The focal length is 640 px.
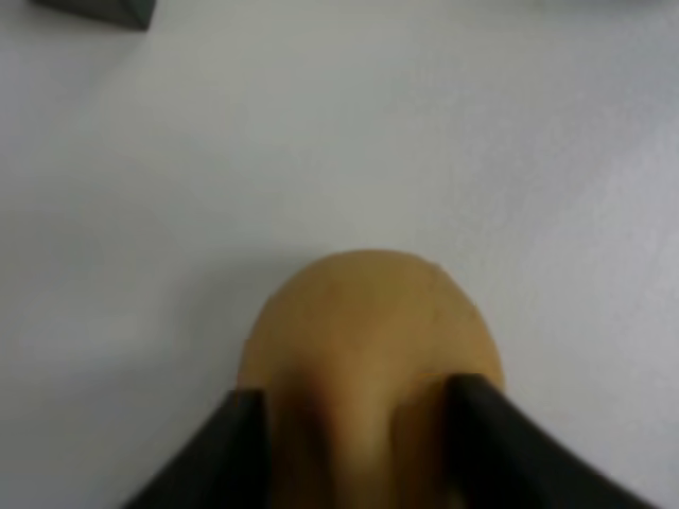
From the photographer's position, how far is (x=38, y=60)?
17.5 centimetres

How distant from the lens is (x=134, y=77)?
0.574 ft

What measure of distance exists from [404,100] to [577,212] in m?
0.055

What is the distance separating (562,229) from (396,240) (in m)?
0.045

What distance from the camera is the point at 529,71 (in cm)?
17.5

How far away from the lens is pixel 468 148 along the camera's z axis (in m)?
0.174

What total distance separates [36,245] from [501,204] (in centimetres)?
12.5

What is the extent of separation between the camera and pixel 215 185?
6.85 inches

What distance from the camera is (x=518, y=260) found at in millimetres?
174

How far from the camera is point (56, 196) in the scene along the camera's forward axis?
0.571 ft

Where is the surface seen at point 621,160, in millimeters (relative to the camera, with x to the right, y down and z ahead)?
(76, -24, 174)

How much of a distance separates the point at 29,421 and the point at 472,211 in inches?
5.15

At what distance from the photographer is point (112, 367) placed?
0.173 m

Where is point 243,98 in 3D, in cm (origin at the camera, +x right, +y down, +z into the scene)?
(-2.6, -4.1, 17.5)
